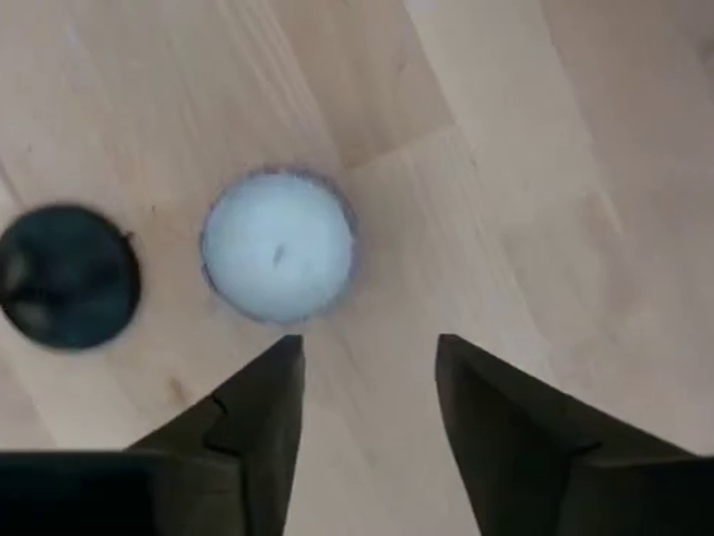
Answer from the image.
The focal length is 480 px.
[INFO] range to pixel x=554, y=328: 0.214 m.
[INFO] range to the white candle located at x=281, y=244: 0.178 m.
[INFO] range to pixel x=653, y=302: 0.211 m.
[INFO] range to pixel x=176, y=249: 0.211 m.
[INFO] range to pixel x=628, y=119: 0.199 m.
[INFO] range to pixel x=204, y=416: 0.066 m.
